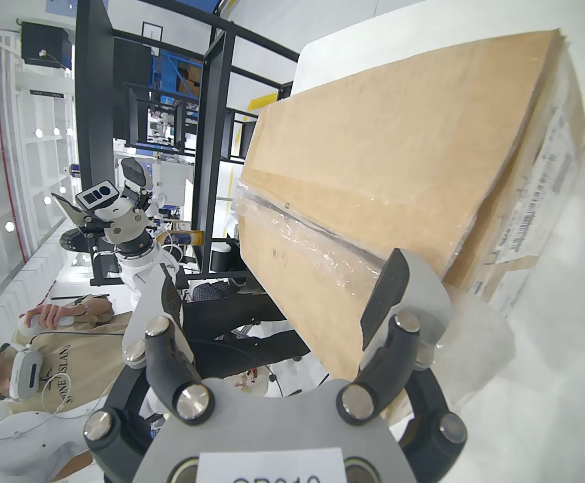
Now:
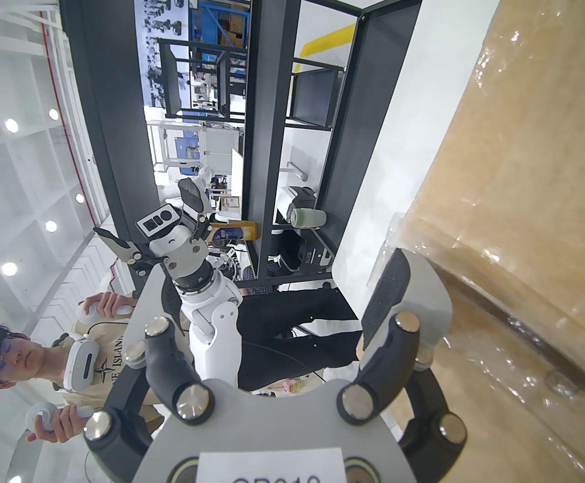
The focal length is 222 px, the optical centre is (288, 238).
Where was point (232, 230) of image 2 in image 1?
[182, 236]
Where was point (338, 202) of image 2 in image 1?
hidden
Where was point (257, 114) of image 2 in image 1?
[204, 147]
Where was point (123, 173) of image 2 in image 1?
[96, 181]
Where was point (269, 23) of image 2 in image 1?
[213, 91]
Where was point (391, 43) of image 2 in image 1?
hidden
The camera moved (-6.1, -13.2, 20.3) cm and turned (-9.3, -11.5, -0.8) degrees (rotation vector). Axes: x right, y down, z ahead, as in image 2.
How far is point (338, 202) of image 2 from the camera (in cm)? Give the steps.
In image 1: hidden, so can't triangulate
Depth ≈ 79.4 cm
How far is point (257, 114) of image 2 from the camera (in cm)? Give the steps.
In image 1: (204, 147)
Lens distortion: small
Without the rotation = (204, 147) rotated by (9.3, 11.5, 0.8) degrees = (249, 107)
Disparity in x = 249 - 257 = -8 px, too small to triangulate
Depth ≈ 60.3 cm
